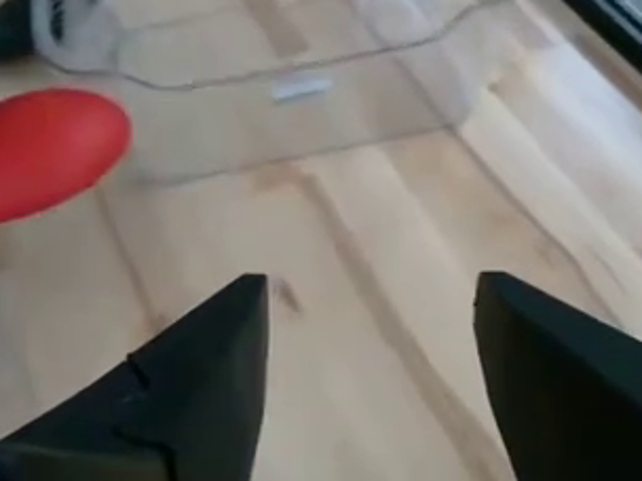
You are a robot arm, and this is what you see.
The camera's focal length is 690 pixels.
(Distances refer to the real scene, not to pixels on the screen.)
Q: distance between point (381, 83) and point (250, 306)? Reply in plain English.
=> approx 33.1 cm
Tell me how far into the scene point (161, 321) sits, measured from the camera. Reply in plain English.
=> Maybe 36.7 cm.
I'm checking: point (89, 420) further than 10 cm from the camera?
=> Nope.
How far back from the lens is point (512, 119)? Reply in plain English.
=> It's 43.0 cm away.
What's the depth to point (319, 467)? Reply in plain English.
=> I'd say 32.5 cm.
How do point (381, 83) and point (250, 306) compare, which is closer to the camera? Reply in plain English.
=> Point (250, 306) is in front.
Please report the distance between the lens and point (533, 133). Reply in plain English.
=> Roughly 42.3 cm.
